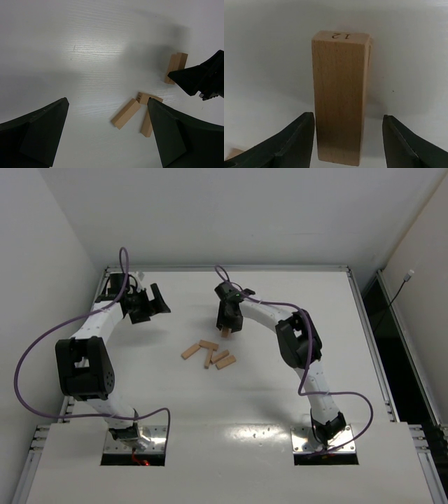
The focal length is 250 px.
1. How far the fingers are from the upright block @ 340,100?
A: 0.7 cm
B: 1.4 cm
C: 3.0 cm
C
